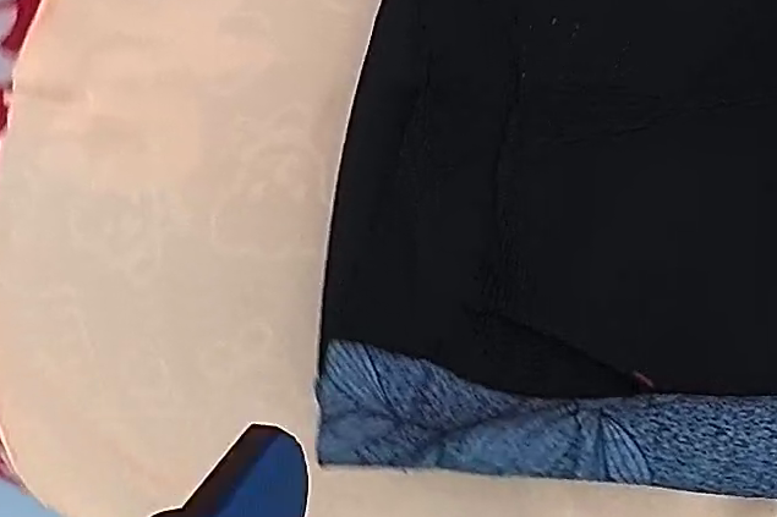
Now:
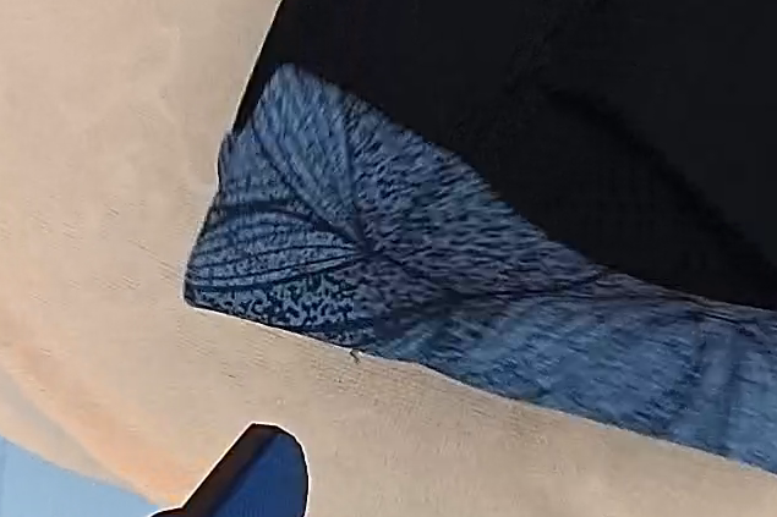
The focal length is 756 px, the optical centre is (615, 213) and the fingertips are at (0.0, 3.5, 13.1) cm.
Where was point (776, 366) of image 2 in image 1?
[625, 427]
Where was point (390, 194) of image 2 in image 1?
[404, 391]
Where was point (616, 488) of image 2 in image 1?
[585, 514]
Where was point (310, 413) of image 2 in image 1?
[397, 510]
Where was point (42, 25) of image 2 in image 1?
[179, 330]
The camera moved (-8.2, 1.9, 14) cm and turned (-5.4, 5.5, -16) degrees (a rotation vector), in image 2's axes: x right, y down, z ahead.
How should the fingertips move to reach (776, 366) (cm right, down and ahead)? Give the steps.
In image 1: (625, 427)
Lens distortion: small
Without the rotation = (625, 427) rotated by (5.4, -5.5, 16) degrees = (505, 338)
Parallax in x = 505 − 776 = -271 px
Pixels from centre = 505 − 615 = -110 px
Depth = (focal length × move right − pixels from centre × move ahead) ÷ parallax = (756 × (-8.2) − (-110) × 14) ÷ (-271) = (-6199.2 − (-1540)) ÷ (-271) = -4659.2 ÷ (-271) = 17.2 cm
Right of the camera ≈ 3.8 cm
Down from the camera ≈ 3.6 cm
Offset = (right, down, depth) − fingertips = (3.8, 3.6, 17.2) − (0.0, 3.5, 13.1) = (3.8, 0.1, 4.1) cm
If I closed now, would that point be between the fingertips? no
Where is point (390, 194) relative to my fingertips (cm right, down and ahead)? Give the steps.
In image 1: (404, 391)
Lens distortion: too large to triangulate
Depth ≈ 14.9 cm
Right of the camera ≈ -4.6 cm
Down from the camera ≈ -0.4 cm
Offset = (right, down, depth) − fingertips = (-4.6, -0.4, 14.9) − (0.0, 3.5, 13.1) = (-4.6, -3.9, 1.8) cm
If I closed now, would that point be between the fingertips? no
